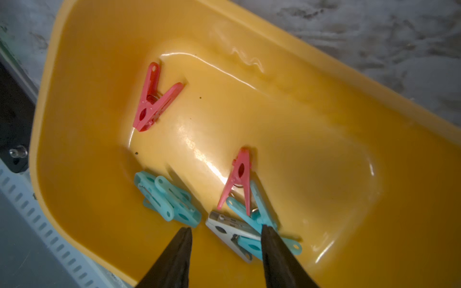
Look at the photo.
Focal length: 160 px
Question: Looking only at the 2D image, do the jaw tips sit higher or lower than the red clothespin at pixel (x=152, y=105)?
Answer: lower

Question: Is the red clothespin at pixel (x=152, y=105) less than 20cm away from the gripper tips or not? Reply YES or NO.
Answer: YES

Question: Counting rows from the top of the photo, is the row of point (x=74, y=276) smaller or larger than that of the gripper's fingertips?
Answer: larger

